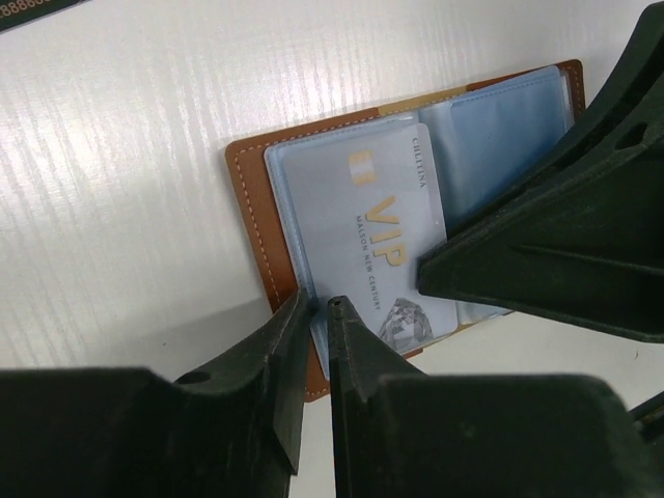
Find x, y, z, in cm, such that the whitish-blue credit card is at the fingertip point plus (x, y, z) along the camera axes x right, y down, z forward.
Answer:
(1.7, -3.5, -0.4)
